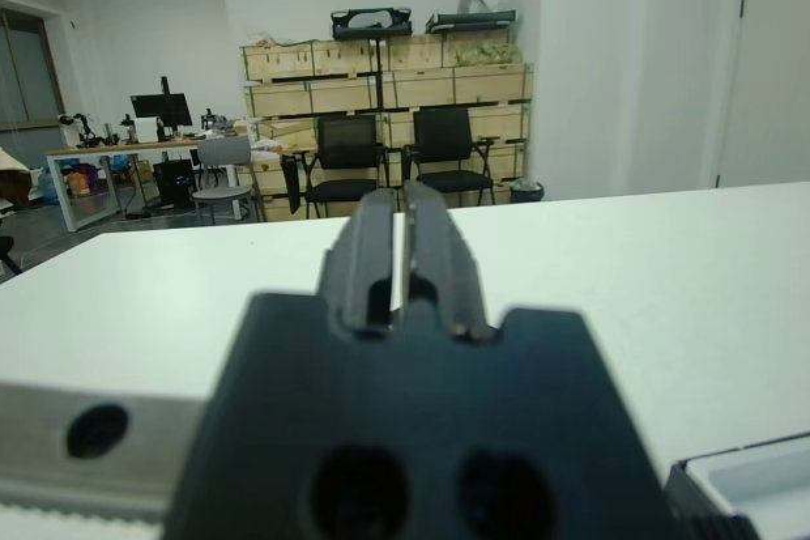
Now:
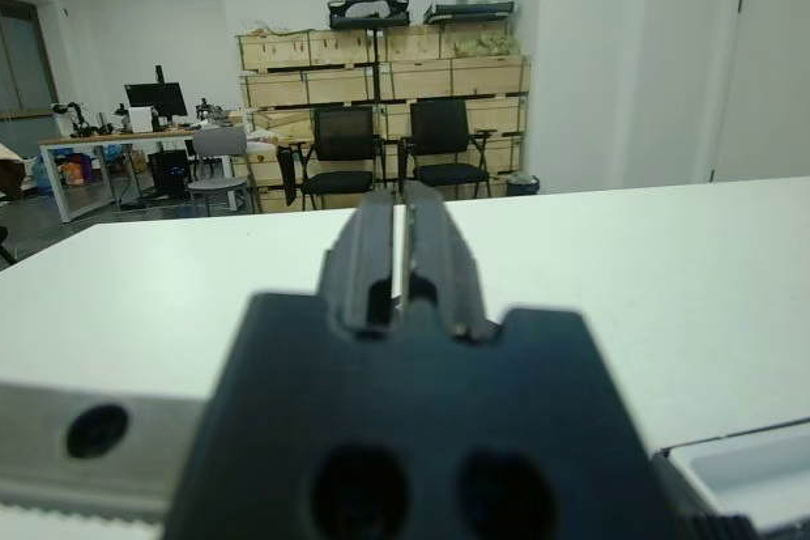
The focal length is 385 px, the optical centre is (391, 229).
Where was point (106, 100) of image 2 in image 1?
[112, 110]
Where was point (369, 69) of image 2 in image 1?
[371, 79]
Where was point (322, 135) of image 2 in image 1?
[325, 143]
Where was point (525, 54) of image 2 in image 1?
[527, 61]
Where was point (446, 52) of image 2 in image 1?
[448, 61]
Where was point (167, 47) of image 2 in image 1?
[172, 57]
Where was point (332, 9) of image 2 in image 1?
[335, 20]
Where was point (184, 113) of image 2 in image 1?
[189, 123]
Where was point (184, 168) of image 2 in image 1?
[189, 177]
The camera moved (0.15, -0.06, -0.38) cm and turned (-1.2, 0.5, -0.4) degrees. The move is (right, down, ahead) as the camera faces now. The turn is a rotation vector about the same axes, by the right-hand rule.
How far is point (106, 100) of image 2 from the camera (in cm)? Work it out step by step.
In image 1: (112, 110)
Lens distortion: small
Corrected for the turn = (112, 110) rotated by (1.2, -0.5, 0.4) degrees = (106, 98)
Disparity in y = 98 − 100 = -2 px, too small to triangulate
Estimated depth ≈ 395.4 cm
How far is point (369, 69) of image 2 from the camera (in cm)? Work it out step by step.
In image 1: (371, 79)
Lens distortion: small
Corrected for the turn = (371, 79) rotated by (1.2, -0.5, 0.4) degrees = (369, 69)
Disparity in x = 369 − 369 = 0 px, too small to triangulate
Estimated depth ≈ 266.7 cm
